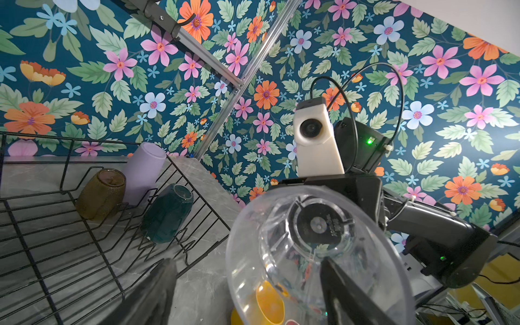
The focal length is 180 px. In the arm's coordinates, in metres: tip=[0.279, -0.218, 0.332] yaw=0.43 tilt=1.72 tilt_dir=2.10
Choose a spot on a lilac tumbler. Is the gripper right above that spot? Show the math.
Lilac tumbler: at (143, 168)
Spot straight below the gripper: below the image
Offset right in the image ≈ -0.164 m
Offset up in the image ≈ 0.319 m
Image right, in the arm's axes = (cos(yaw), sin(yaw)) = (cos(0.43), sin(0.43)) = (0.909, 0.417)
Image up, in the arm's axes = (-sin(yaw), cos(yaw)) = (-0.417, 0.909)
Move = offset right · image right + offset up · image up = -0.164 · (0.909, 0.417) + 0.319 · (-0.417, 0.909) = (-0.282, 0.222) m
Target = tip + move = (0.279, -0.218) + (-0.282, 0.222) = (-0.003, 0.004) m
Distance to move = √((-0.282)² + 0.222²) = 0.359 m
Lined up (within 0.02 m)? 0.359 ≥ 0.02, so no
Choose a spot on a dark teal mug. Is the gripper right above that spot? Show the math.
Dark teal mug: at (168, 214)
Spot straight below the gripper: below the image
Offset right in the image ≈ -0.064 m
Offset up in the image ≈ 0.271 m
Image right, in the arm's axes = (cos(yaw), sin(yaw)) = (cos(0.43), sin(0.43)) = (0.909, 0.417)
Image up, in the arm's axes = (-sin(yaw), cos(yaw)) = (-0.417, 0.909)
Move = offset right · image right + offset up · image up = -0.064 · (0.909, 0.417) + 0.271 · (-0.417, 0.909) = (-0.171, 0.220) m
Target = tip + move = (0.279, -0.218) + (-0.171, 0.220) = (0.108, 0.002) m
Distance to move = √((-0.171)² + 0.220²) = 0.279 m
Lined up (within 0.02 m)? 0.279 ≥ 0.02, so no
